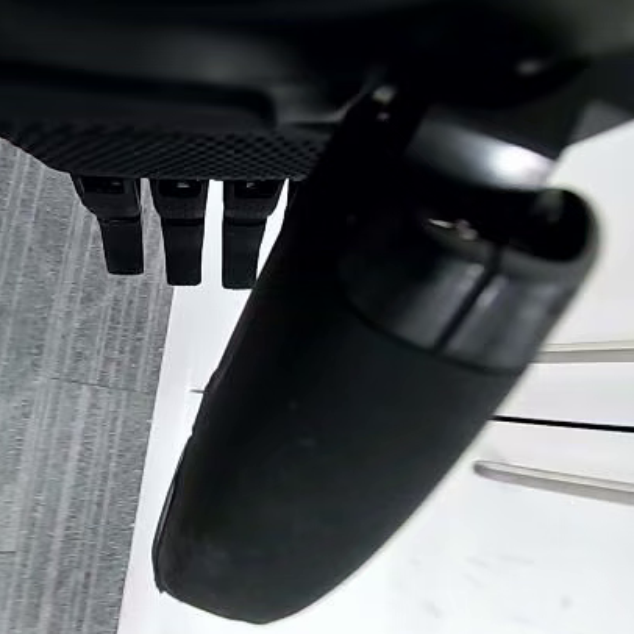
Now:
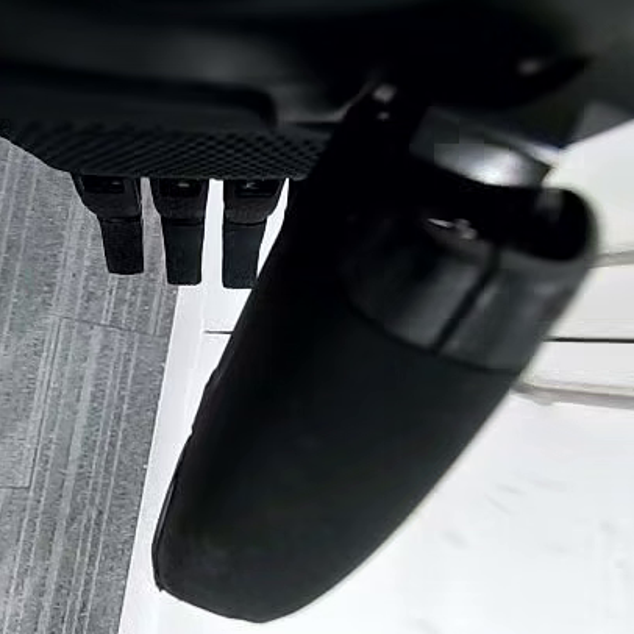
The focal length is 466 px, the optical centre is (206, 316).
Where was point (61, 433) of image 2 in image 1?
[49, 494]
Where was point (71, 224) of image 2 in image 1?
[60, 288]
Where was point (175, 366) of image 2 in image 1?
[161, 424]
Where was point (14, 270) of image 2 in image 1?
[5, 334]
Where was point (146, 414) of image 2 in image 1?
[133, 472]
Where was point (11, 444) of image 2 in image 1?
out of view
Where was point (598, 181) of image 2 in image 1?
hidden
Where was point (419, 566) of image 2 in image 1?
[396, 632]
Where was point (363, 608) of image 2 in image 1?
out of view
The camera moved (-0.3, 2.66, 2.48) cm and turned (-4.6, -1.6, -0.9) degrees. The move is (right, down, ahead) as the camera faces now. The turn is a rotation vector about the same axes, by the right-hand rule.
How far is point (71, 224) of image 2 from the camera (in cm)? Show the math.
In image 1: (60, 288)
Lens distortion: small
Without the rotation = (60, 288) rotated by (4.6, 1.6, 0.9) degrees = (74, 248)
Parallax in y = 248 - 224 = 24 px
Pixels from centre = 248 - 316 = -68 px
Depth = (focal length * move down - pixels from centre * move ahead) / parallax = (466 * 2.66 - (-68) * 2.48) / 24 = (1239.56 - (-168.64)) / 24 = 1408.2 / 24 = 58.7 cm
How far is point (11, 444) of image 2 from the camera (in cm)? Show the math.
In image 1: out of view, so can't triangulate
Depth by eye ≈ 57.1 cm
